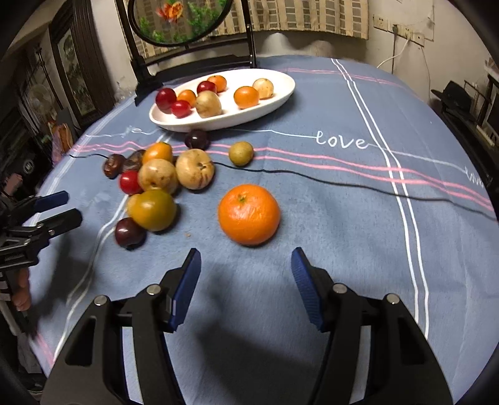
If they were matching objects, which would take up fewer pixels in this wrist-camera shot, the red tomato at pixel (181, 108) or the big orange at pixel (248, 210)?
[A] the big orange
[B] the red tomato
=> B
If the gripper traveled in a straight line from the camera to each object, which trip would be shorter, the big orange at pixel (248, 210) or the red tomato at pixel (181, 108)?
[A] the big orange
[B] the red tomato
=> A
